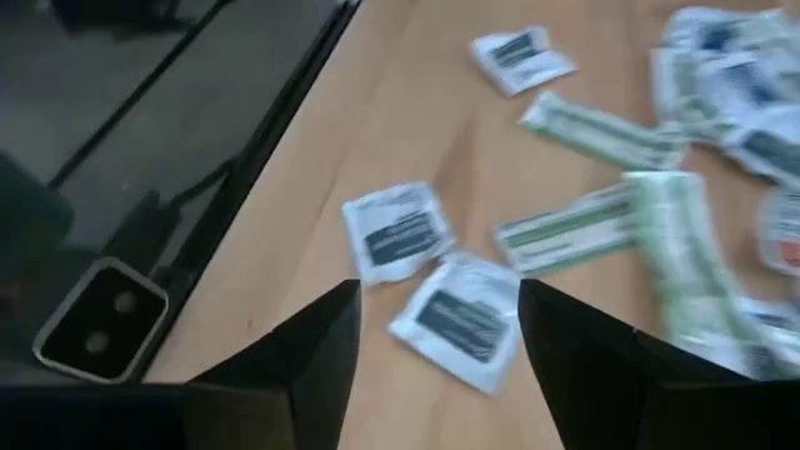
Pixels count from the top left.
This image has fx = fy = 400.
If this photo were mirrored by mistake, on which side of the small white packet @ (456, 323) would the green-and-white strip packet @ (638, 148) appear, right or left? left
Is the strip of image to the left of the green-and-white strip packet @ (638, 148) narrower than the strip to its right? no
